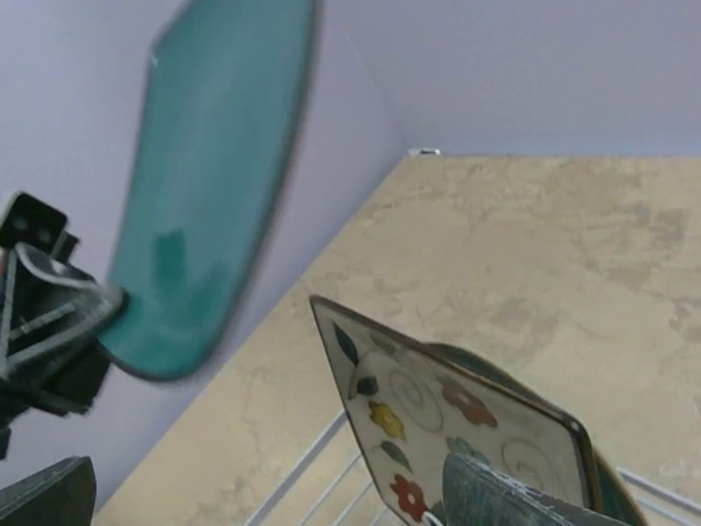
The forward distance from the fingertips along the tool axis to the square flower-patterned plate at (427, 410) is one hundred forty-eight millimetres.
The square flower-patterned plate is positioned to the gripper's right.
